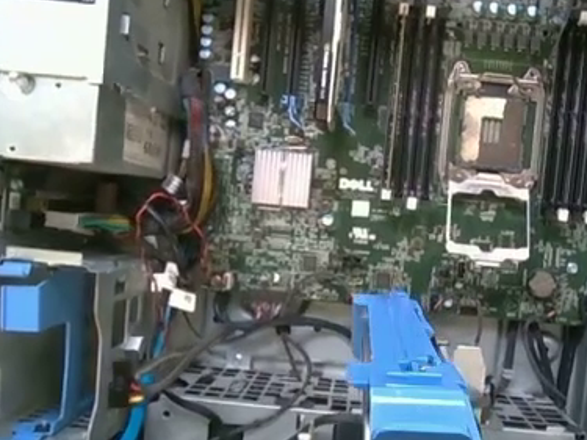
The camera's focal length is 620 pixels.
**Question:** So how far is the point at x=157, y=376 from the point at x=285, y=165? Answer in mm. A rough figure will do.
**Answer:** Around 182 millimeters

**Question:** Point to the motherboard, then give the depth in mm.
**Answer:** x=464, y=140, 477 millimeters

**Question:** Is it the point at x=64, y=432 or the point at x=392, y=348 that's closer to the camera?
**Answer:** The point at x=392, y=348

